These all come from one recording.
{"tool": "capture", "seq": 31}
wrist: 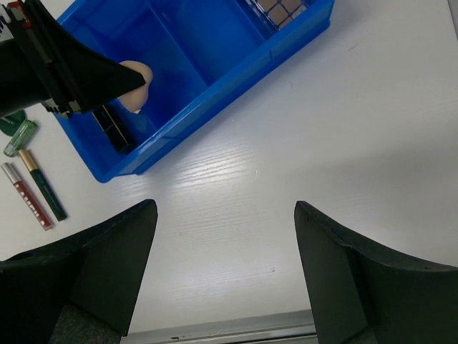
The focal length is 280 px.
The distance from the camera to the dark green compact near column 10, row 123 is 45.0 cm.
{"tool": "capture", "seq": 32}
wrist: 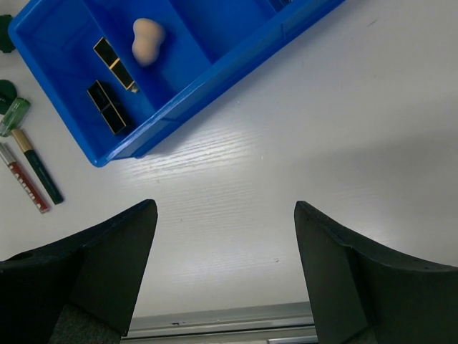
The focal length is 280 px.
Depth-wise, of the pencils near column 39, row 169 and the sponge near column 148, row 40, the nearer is the sponge.
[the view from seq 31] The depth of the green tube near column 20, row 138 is 44.1 cm.
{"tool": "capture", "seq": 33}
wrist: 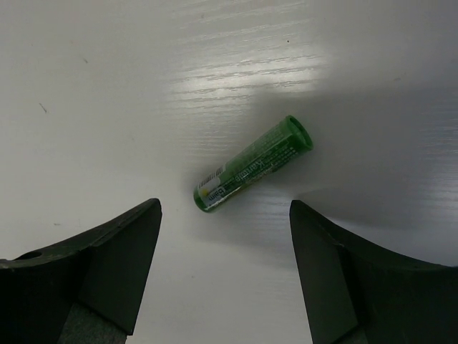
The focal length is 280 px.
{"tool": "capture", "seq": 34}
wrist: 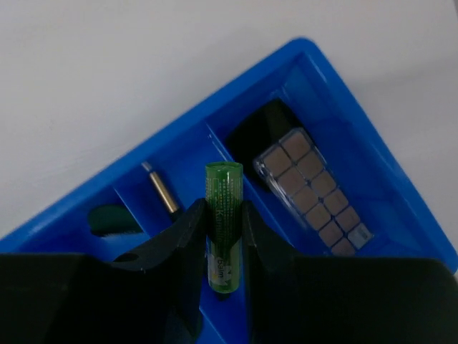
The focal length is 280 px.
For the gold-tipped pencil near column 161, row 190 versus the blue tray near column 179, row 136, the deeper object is the gold-tipped pencil.
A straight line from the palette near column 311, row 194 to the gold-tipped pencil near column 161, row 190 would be 13.1 cm long.
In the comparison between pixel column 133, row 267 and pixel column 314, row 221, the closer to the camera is pixel column 133, row 267.
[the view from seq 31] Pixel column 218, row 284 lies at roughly 40.3 cm from the camera.
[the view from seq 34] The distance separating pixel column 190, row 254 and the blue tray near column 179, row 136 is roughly 11.6 cm.
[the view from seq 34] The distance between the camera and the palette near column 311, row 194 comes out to 24.3 cm.
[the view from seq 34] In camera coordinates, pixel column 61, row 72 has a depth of 26.0 cm.
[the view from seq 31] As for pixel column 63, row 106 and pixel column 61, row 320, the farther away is pixel column 63, row 106.
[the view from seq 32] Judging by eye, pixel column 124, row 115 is 37.3 cm from the camera.
